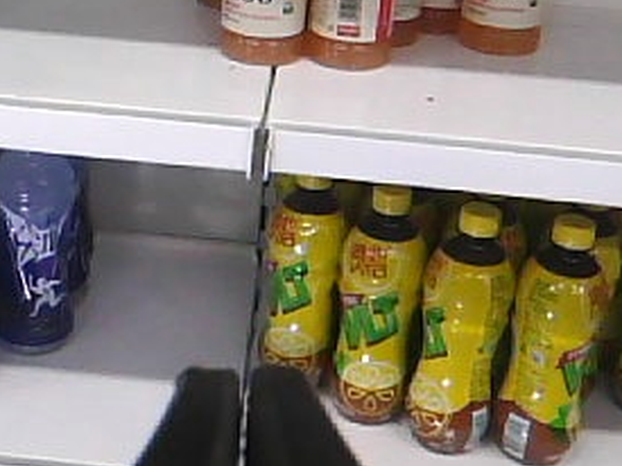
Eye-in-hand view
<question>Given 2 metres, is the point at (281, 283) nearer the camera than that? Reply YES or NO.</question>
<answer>YES.</answer>
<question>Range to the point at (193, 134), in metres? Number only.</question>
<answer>0.718</answer>
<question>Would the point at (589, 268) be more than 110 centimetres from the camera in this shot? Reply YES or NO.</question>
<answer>NO.</answer>
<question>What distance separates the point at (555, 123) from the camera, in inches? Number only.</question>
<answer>29.7</answer>
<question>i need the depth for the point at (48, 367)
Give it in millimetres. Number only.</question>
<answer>958</answer>
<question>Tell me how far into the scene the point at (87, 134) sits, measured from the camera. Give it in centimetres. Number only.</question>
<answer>71.9</answer>
